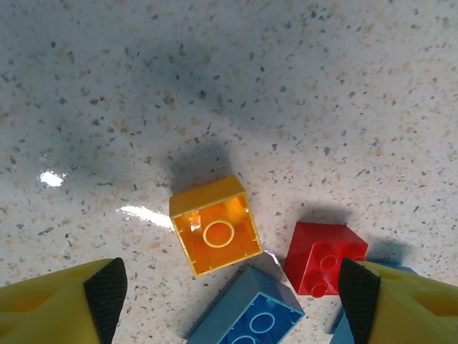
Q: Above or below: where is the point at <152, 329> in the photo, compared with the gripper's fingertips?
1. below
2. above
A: 1
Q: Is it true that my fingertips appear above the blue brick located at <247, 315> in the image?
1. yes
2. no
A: 1
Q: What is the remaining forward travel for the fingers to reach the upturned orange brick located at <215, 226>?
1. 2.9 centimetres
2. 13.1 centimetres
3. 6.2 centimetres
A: 1
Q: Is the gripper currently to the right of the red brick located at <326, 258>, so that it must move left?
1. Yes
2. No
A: 2
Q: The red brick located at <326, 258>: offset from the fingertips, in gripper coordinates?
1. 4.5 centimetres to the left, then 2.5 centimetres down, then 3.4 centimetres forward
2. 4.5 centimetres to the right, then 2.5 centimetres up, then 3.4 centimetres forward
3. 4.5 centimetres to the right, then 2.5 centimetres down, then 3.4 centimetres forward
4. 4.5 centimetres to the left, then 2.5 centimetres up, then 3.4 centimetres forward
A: 3
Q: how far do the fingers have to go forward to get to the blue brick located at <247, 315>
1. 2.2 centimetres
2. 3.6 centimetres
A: 1
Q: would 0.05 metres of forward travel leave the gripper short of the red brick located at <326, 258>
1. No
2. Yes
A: 1
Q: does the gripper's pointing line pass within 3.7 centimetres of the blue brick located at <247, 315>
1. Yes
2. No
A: 2
